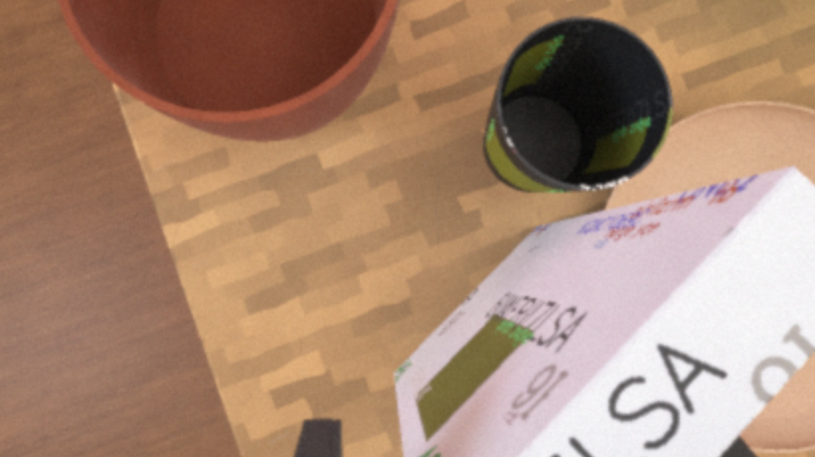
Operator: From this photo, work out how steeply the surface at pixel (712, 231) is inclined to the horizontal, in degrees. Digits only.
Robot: 90
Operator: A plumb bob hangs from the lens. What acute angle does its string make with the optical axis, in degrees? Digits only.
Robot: 4
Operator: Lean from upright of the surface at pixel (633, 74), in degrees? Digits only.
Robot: 5
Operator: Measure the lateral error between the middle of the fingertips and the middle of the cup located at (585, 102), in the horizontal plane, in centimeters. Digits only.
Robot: 10.4
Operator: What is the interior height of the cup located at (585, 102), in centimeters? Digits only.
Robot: 7.5
